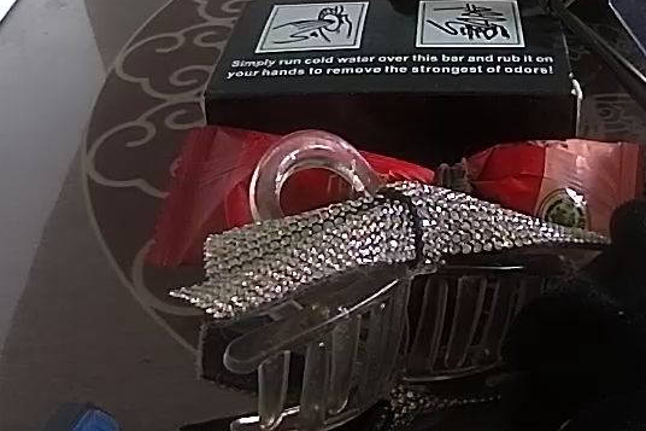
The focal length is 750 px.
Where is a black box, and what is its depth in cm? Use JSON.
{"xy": [459, 75], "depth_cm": 21.8}
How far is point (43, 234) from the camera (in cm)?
22.6
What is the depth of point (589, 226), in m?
0.189
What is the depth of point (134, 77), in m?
0.292
